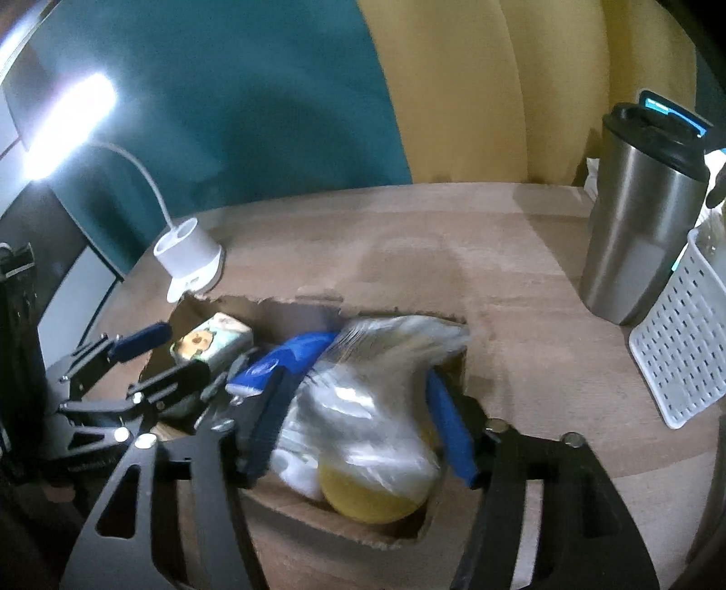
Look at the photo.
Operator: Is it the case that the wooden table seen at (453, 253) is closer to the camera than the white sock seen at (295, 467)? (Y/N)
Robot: N.
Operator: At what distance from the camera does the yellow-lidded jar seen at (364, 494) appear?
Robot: Roughly 10.3 cm from the viewpoint.
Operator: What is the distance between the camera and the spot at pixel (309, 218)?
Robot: 38.5 cm from the camera.
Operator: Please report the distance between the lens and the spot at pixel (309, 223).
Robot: 37.6 cm, roughly.
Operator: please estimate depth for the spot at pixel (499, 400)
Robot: That's 17.1 cm.
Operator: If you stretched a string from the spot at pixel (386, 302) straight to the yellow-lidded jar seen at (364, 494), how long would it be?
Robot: That's roughly 17.5 cm.
